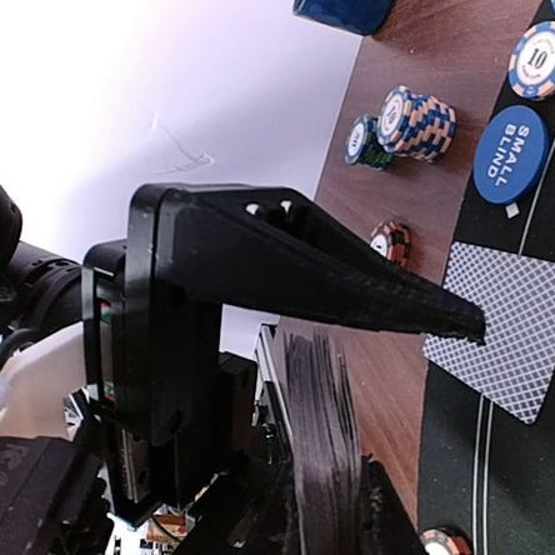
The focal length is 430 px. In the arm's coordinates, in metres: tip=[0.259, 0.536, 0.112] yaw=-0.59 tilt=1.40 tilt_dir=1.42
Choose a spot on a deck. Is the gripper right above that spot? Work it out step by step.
Deck: at (323, 424)
Going straight down, the gripper lands at: (333, 478)
Gap right in the image ≈ 0.012 m (measured in the arm's xy plane; from this camera angle, the point appears left of the landing spot)
Gap up in the image ≈ 0.011 m
Image right, in the arm's axes = (cos(yaw), sin(yaw)) = (cos(-0.59), sin(-0.59)) = (0.831, -0.556)
Image up, in the arm's axes = (-sin(yaw), cos(yaw)) = (0.556, 0.831)
Move = gap right * image right + gap up * image up = 0.012 * (0.831, -0.556) + 0.011 * (0.556, 0.831) = (0.016, 0.002) m
Goal = tip + move = (0.259, 0.536) + (0.016, 0.002) = (0.275, 0.538) m
Distance to move = sqrt(0.016^2 + 0.002^2) = 0.016 m
Lined up (within 0.02 m)? 0.016 < 0.02, so yes
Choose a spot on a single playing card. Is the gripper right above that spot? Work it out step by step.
Single playing card: at (501, 330)
Going straight down, the gripper lands at: (333, 478)
Gap right in the image ≈ -0.016 m (measured in the arm's xy plane; from this camera angle, the point appears right of the landing spot)
Gap up in the image ≈ 0.064 m
Image right, in the arm's axes = (cos(yaw), sin(yaw)) = (cos(-0.59), sin(-0.59)) = (0.831, -0.556)
Image up, in the arm's axes = (-sin(yaw), cos(yaw)) = (0.556, 0.831)
Move = gap right * image right + gap up * image up = -0.016 * (0.831, -0.556) + 0.064 * (0.556, 0.831) = (0.022, 0.062) m
Goal = tip + move = (0.259, 0.536) + (0.022, 0.062) = (0.281, 0.598) m
Distance to move = sqrt(0.022^2 + 0.062^2) = 0.066 m
Lined up (within 0.02 m)? 0.066 >= 0.02, so no
